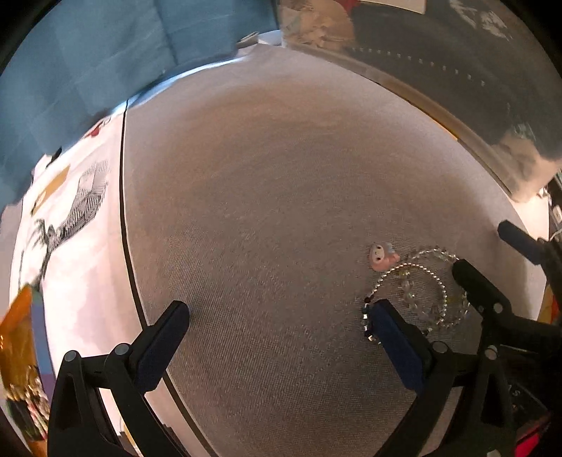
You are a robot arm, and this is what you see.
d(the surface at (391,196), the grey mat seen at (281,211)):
8.4 centimetres
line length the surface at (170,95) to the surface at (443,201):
40.5 centimetres
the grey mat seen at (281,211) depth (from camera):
14.5 centimetres
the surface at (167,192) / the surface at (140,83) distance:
28.4 centimetres
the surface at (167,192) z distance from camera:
16.0 centimetres
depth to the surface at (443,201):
14.0 centimetres
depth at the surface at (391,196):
14.5 centimetres
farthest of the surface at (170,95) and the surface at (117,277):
the surface at (170,95)
